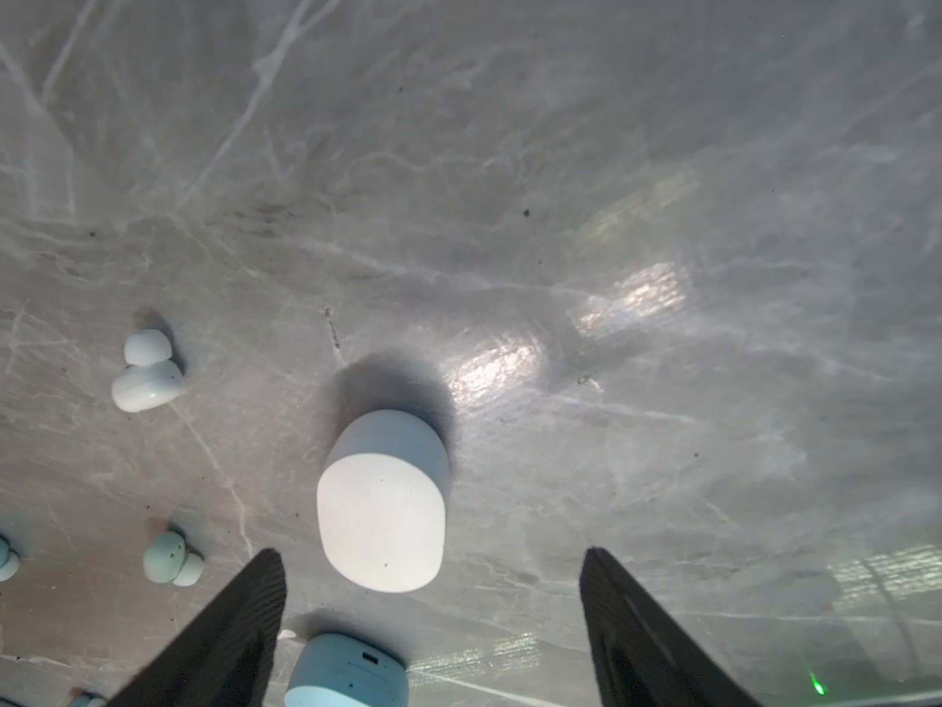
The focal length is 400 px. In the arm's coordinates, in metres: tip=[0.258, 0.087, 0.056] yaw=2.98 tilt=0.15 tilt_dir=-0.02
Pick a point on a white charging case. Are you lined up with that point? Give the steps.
White charging case: at (384, 482)
Where the gripper would land: (440, 481)
Error right in the image ~ -0.015 m
Error up in the image ~ 0.002 m
Image right, in the arm's axes = (cos(yaw), sin(yaw)) = (cos(2.98), sin(2.98)) = (-0.987, 0.161)
Image up, in the arm's axes = (-sin(yaw), cos(yaw)) = (-0.161, -0.987)
Move = error right * image right + error up * image up = -0.015 * (-0.987, 0.161) + 0.002 * (-0.161, -0.987) = (0.014, -0.004) m
Goal = tip + move = (0.258, 0.087) + (0.014, -0.004) = (0.272, 0.083) m
Length of the move = sqrt(0.014**2 + (-0.004)**2) = 0.015 m
Lined up (within 0.02 m)? 0.015 < 0.02, so yes
